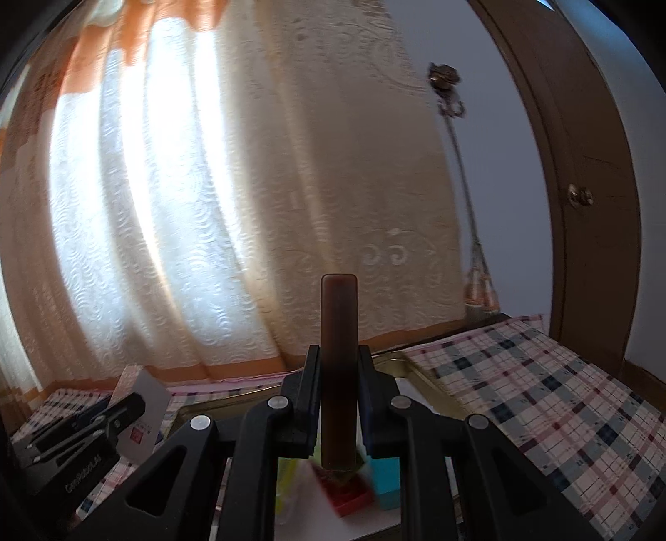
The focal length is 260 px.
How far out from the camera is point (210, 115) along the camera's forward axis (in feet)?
0.96

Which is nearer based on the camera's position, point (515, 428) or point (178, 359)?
point (515, 428)

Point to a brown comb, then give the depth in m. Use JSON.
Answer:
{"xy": [339, 366], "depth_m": 0.105}

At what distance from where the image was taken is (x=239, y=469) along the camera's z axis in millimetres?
47

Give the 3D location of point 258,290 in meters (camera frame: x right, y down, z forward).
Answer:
(-0.114, 0.005, 0.365)

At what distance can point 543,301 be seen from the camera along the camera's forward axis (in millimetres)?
483

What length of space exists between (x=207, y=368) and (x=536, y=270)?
0.72 meters

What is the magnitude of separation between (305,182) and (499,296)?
1.413 ft

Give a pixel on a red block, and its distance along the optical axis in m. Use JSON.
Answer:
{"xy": [349, 493], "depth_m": 0.146}

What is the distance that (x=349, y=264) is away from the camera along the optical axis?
0.35 m

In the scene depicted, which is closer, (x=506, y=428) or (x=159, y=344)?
(x=506, y=428)

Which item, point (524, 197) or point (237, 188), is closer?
point (237, 188)

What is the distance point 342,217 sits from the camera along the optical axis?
0.33 m

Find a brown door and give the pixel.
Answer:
(591,208)

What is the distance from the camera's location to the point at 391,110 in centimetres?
28.5

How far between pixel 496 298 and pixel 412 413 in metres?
0.46

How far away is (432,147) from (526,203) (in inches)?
11.69

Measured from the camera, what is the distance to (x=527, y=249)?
441 millimetres

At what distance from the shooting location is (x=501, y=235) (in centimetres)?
42.4

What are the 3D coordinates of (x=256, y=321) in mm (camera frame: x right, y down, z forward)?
(-117, 52, 365)
